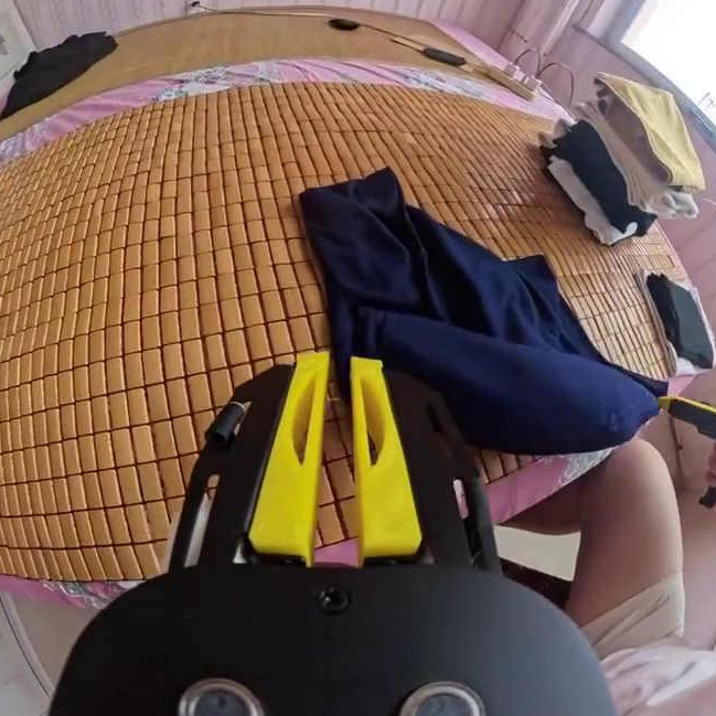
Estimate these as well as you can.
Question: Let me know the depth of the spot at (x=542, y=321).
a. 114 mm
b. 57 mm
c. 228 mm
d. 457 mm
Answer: d. 457 mm

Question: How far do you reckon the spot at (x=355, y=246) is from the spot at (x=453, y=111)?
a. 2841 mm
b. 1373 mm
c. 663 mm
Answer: c. 663 mm

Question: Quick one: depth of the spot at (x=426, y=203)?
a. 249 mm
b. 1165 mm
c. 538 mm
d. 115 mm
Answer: c. 538 mm

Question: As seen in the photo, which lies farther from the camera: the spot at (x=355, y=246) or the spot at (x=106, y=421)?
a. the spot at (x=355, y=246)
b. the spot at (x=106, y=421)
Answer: a. the spot at (x=355, y=246)

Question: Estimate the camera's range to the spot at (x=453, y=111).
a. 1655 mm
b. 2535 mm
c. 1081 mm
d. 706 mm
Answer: d. 706 mm

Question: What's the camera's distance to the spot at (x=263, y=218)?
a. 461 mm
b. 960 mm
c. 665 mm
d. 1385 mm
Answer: a. 461 mm

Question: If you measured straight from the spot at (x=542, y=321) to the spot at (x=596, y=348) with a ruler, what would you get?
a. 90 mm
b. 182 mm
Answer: b. 182 mm

